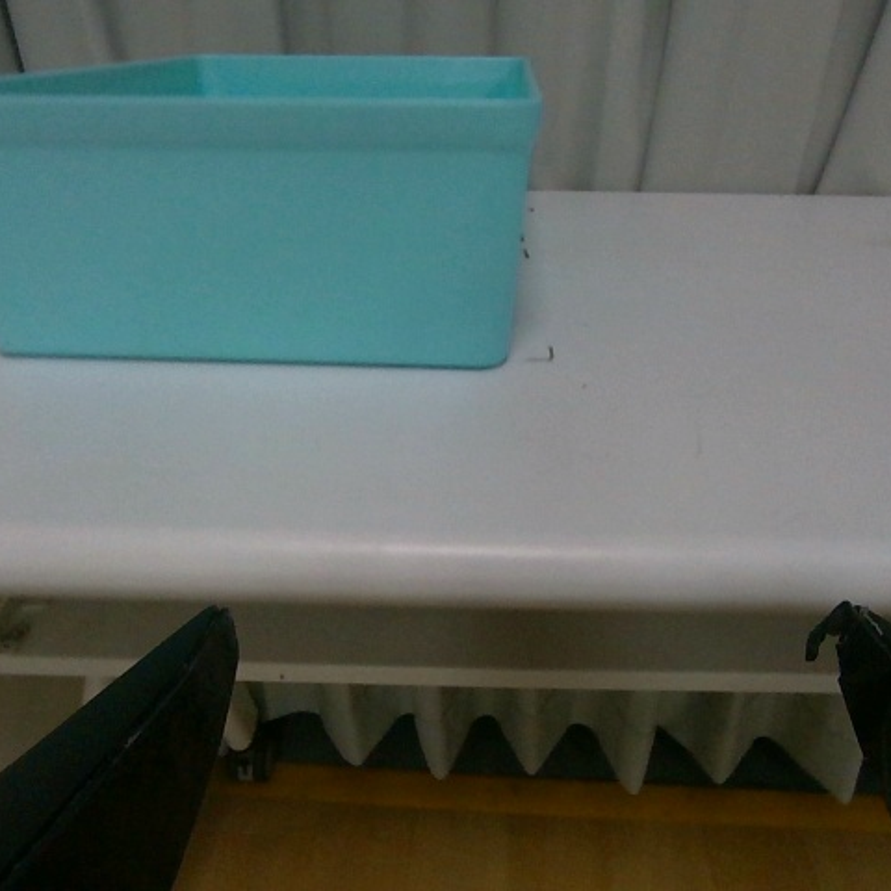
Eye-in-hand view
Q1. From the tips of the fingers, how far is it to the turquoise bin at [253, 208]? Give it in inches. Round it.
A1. 10 in

